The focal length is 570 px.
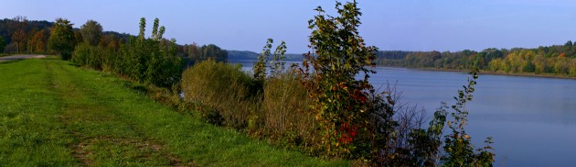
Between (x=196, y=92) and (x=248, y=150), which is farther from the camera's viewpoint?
(x=196, y=92)

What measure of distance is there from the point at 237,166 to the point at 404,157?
2752 millimetres

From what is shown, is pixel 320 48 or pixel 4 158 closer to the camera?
pixel 4 158

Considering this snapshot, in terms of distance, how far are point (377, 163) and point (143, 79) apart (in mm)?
16747

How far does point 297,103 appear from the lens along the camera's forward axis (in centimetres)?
1079

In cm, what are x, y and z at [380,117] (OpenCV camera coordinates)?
(150, 56, 938)

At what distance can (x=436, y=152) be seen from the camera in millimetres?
8527

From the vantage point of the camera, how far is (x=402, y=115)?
9.86 meters

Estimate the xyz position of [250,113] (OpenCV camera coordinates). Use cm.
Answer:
(-86, 69, 1303)

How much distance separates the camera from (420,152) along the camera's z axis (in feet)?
28.9

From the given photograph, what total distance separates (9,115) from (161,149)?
4776 mm

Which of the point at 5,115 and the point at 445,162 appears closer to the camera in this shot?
the point at 445,162

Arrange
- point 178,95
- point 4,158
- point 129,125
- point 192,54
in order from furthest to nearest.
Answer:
point 192,54
point 178,95
point 129,125
point 4,158

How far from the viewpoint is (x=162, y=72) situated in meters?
22.8

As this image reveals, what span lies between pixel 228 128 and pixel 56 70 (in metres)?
26.6

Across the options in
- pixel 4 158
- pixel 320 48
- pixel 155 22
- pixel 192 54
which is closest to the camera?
pixel 4 158

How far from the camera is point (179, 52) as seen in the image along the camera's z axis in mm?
36377

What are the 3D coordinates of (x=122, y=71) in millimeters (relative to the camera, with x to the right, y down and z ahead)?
(-8533, -647, 28720)

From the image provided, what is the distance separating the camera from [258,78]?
17313mm

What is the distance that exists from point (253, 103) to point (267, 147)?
564 cm

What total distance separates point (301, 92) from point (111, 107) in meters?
5.13

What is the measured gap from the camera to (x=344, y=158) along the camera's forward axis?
8.33m

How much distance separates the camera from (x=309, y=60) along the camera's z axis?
896 cm
